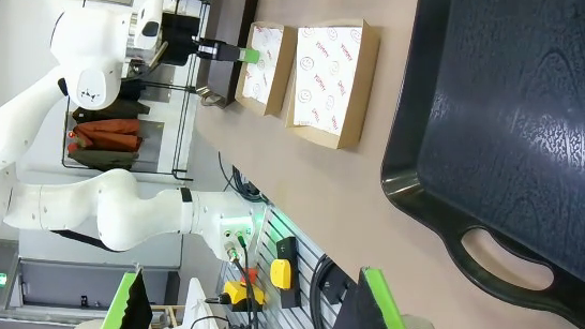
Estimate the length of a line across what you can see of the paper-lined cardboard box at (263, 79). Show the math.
Physical span: about 15.0 cm
Opposite edges: (256, 112), (277, 24)
Span in pixels = sqrt((277 - 256)^2 + (112 - 24)^2) = 90 px
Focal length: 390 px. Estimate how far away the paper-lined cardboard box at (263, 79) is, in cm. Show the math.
Distance from the camera = focal length * physical span / span in pixels = 390 * 15.0 / 90 = 65.0 cm
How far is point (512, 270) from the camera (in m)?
0.225
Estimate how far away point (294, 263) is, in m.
0.789
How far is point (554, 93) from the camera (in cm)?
20.3
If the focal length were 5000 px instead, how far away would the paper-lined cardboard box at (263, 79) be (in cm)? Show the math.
Distance from the camera = focal length * physical span / span in pixels = 5000 * 15.0 / 90 = 833.3 cm
